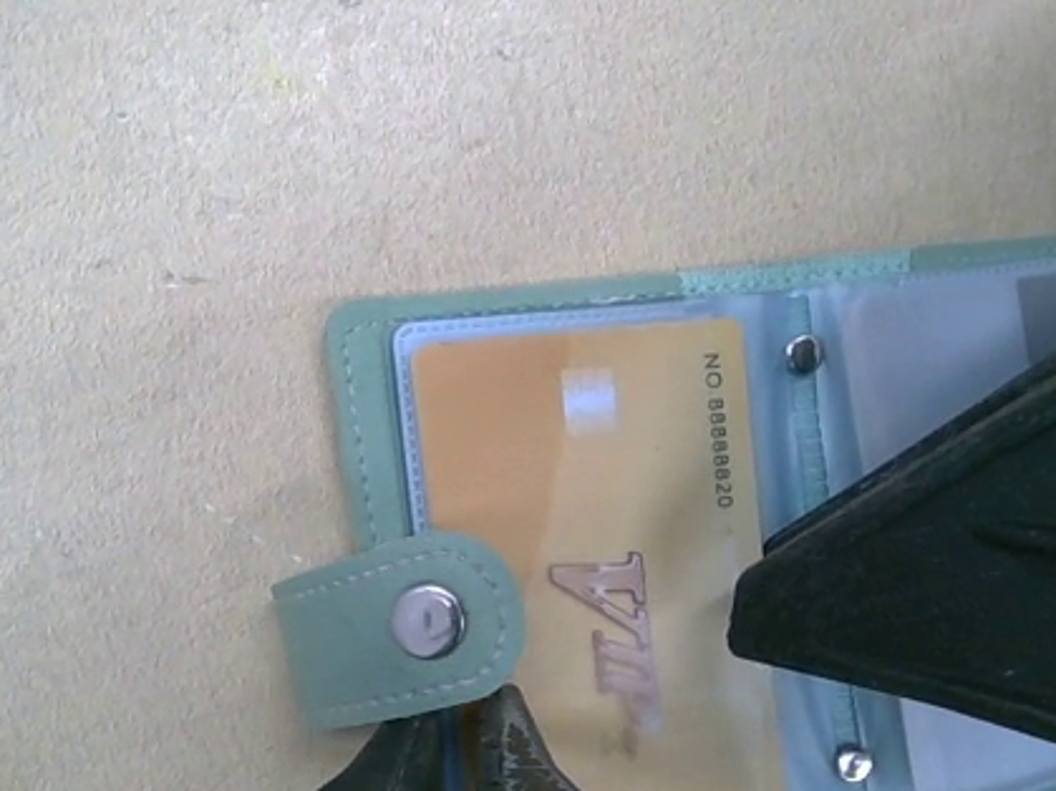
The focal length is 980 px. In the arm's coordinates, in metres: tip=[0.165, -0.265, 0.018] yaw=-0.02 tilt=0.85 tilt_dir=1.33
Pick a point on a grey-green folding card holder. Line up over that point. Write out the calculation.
Grey-green folding card holder: pixel (870, 348)
Spot straight below the gripper: (452, 701)
Error right in the image ≈ 0.071 m
Error up in the image ≈ 0.058 m
Image right, in the arm's axes = (cos(yaw), sin(yaw)) = (cos(-0.02), sin(-0.02)) = (1.000, -0.020)
Image up, in the arm's axes = (-sin(yaw), cos(yaw)) = (0.020, 1.000)
Move = error right × image right + error up × image up = 0.071 × (1.000, -0.020) + 0.058 × (0.020, 1.000) = (0.072, 0.057) m
New position = tip + move = (0.165, -0.265) + (0.072, 0.057) = (0.237, -0.208) m
Length of the move = √(0.072² + 0.057²) = 0.092 m
Lined up before moving (within 0.02 m)? 0.092 ≥ 0.02, so no
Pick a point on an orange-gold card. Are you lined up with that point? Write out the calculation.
Orange-gold card: pixel (591, 449)
Spot straight below the gripper: (452, 701)
Error right in the image ≈ 0.020 m
Error up in the image ≈ 0.040 m
Image right, in the arm's axes = (cos(yaw), sin(yaw)) = (cos(-0.02), sin(-0.02)) = (1.000, -0.020)
Image up, in the arm's axes = (-sin(yaw), cos(yaw)) = (0.020, 1.000)
Move = error right × image right + error up × image up = 0.020 × (1.000, -0.020) + 0.040 × (0.020, 1.000) = (0.021, 0.040) m
New position = tip + move = (0.165, -0.265) + (0.021, 0.040) = (0.186, -0.225) m
Length of the move = √(0.021² + 0.040²) = 0.045 m
Lined up (within 0.02 m)? 0.045 ≥ 0.02, so no
